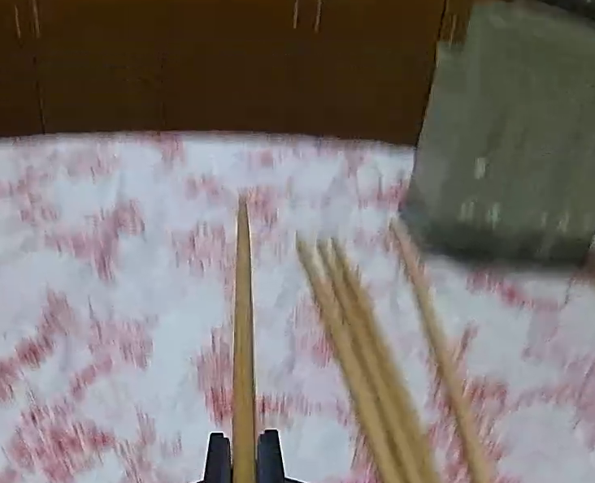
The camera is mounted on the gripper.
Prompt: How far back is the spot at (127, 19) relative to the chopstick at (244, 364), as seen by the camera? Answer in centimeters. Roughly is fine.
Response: Compared with the chopstick at (244, 364), the spot at (127, 19) is farther from the lens by 108 centimeters.

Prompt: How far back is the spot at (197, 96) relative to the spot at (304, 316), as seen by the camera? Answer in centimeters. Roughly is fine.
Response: Compared with the spot at (304, 316), the spot at (197, 96) is farther from the lens by 116 centimeters.

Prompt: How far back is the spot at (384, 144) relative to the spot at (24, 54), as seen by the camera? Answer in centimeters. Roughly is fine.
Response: Compared with the spot at (24, 54), the spot at (384, 144) is farther from the lens by 31 centimeters.

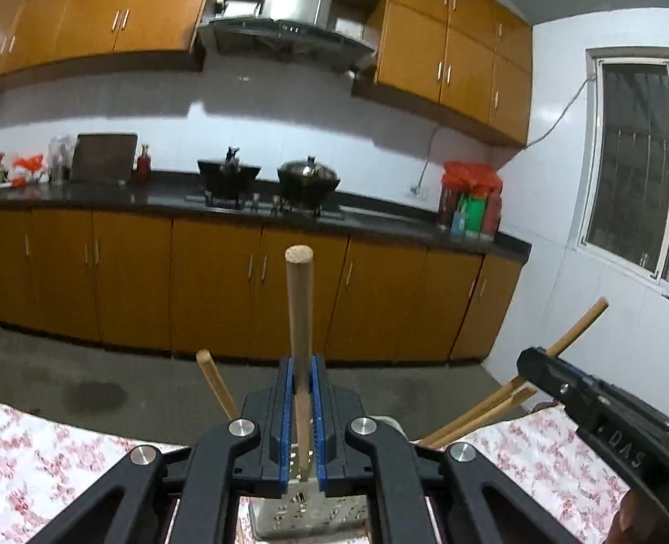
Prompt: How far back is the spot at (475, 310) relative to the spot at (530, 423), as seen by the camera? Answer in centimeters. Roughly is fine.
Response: Compared with the spot at (530, 423), the spot at (475, 310) is farther from the lens by 125 centimeters.

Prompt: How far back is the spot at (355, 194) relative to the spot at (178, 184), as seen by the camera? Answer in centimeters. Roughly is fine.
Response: Compared with the spot at (178, 184), the spot at (355, 194) is farther from the lens by 33 centimeters.

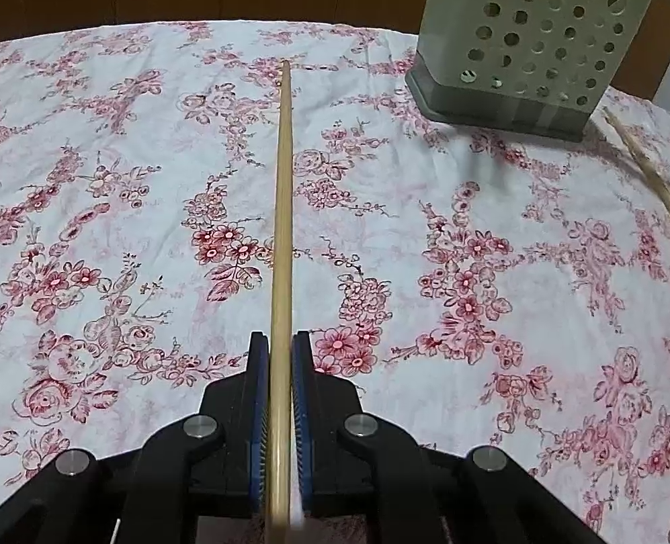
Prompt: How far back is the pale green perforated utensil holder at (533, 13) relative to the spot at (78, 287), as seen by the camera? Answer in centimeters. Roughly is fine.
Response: Compared with the spot at (78, 287), the pale green perforated utensil holder at (533, 13) is farther from the lens by 4 centimeters.

